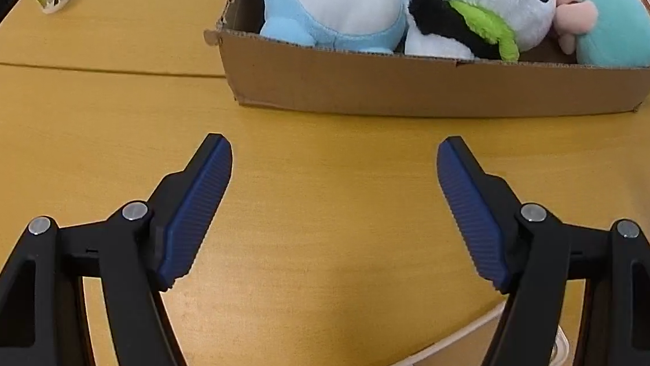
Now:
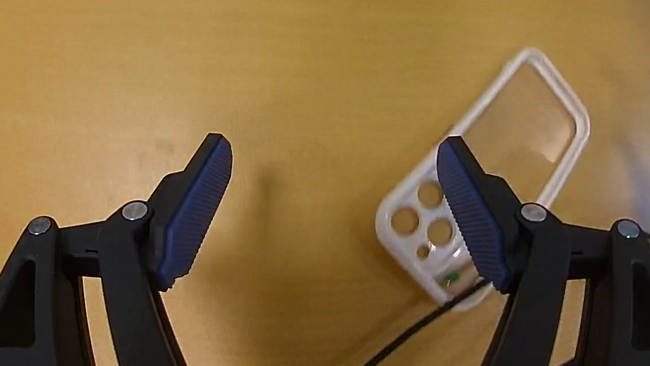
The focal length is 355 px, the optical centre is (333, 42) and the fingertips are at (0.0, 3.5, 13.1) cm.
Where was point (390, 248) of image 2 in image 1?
out of view
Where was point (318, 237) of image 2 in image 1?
out of view
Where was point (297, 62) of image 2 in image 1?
[287, 299]
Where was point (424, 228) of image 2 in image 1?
out of view
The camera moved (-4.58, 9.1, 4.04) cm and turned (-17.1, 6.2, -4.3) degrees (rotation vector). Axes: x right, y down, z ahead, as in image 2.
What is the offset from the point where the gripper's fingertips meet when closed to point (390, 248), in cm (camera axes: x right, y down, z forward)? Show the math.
Match in image 1: out of view, so can't triangulate
Depth by eye ≈ 13.7 cm
Right of the camera ≈ 2.5 cm
Down from the camera ≈ 9.1 cm
From the fingertips = (right, down, depth) - fingertips = (2.5, 9.1, 13.7) - (0.0, 3.5, 13.1) = (2.5, 5.6, 0.6) cm
Between the fingers? no
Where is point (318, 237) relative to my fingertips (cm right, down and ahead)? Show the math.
Match in image 1: out of view, so can't triangulate
Depth by eye ≈ 13.8 cm
Right of the camera ≈ -0.7 cm
Down from the camera ≈ 8.5 cm
From the fingertips = (right, down, depth) - fingertips = (-0.7, 8.5, 13.8) - (0.0, 3.5, 13.1) = (-0.7, 5.0, 0.7) cm
Between the fingers? no
